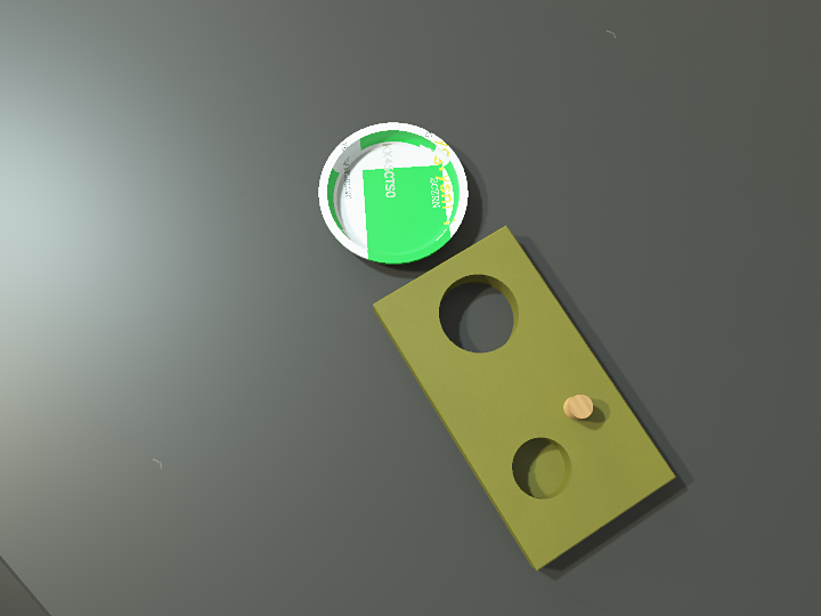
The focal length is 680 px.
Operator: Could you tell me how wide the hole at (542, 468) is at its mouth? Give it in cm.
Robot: 2.0
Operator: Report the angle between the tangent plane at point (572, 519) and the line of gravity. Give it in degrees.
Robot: 90
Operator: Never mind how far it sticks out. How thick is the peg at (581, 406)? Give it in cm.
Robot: 0.8
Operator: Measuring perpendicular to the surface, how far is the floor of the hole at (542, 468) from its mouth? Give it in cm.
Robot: 0.9
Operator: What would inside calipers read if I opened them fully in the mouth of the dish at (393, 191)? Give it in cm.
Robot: 4.8
